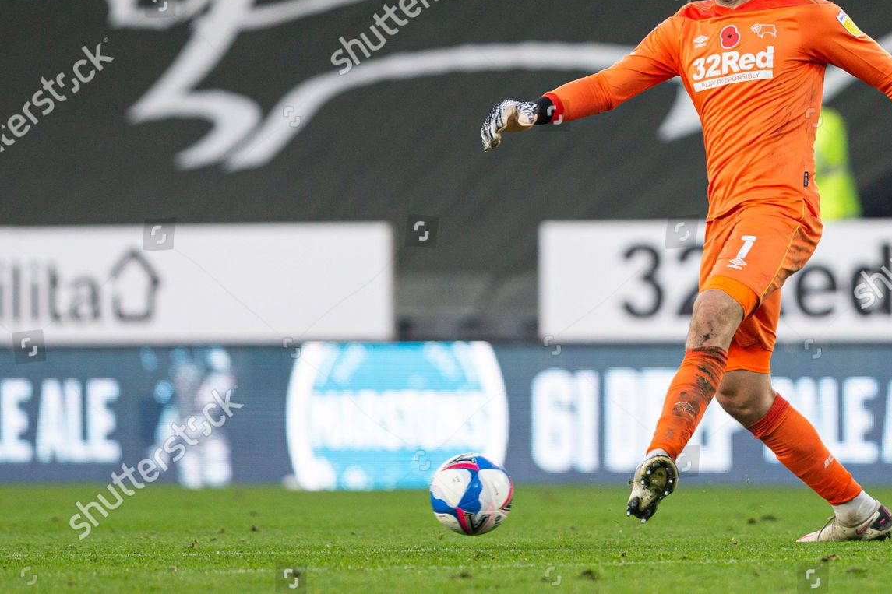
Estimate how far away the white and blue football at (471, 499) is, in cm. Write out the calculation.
Opposite edges: (429, 494), (513, 494)
Real size ≈ 29.2 cm
Apparent size = 513 - 429 = 84 px
Focal length ≈ 3020 px
Depth = focal length * real size / apparent size = 3020 * 29.2 / 84 = 1049.8 cm
